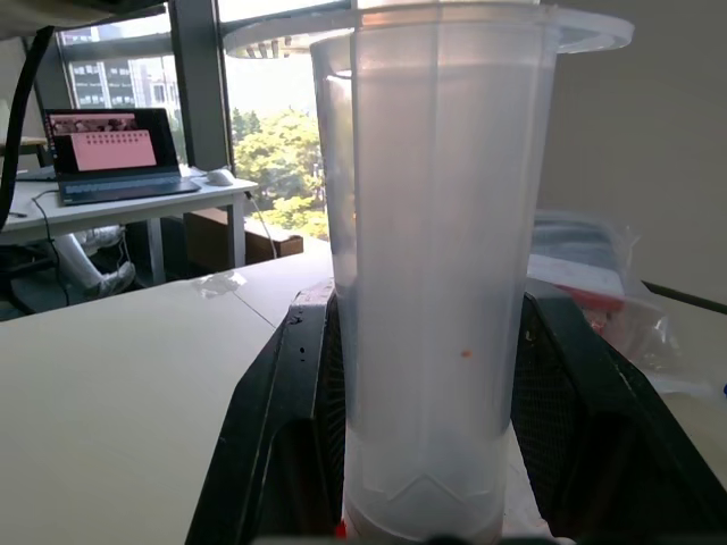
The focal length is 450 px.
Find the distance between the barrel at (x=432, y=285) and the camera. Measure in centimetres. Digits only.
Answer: 7.1
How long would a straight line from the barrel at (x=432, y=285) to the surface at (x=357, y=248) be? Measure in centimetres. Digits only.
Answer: 1.4
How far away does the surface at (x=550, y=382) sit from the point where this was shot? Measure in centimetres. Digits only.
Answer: 6.7
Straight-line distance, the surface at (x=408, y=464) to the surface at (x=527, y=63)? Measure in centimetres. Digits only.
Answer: 7.0
